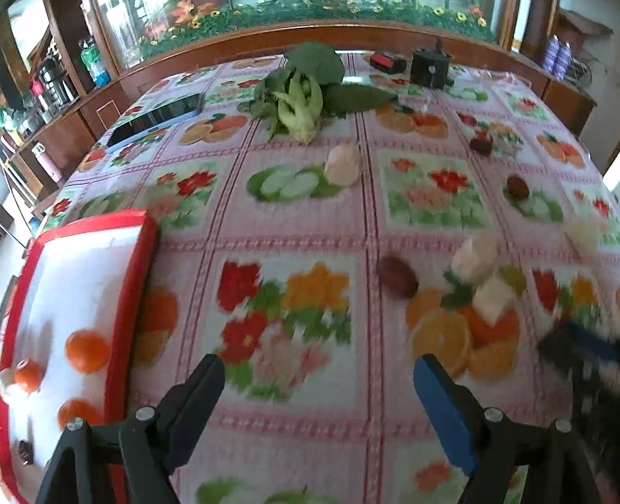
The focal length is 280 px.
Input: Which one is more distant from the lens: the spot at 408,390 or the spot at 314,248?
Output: The spot at 314,248.
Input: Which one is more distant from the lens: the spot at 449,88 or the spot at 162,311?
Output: The spot at 449,88.
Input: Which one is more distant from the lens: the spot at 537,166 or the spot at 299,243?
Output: The spot at 537,166.
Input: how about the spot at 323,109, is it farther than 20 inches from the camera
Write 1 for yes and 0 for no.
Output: 0
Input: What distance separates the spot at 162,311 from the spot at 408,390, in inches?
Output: About 6.9 inches.
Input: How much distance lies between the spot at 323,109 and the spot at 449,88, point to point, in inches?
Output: About 9.3 inches.
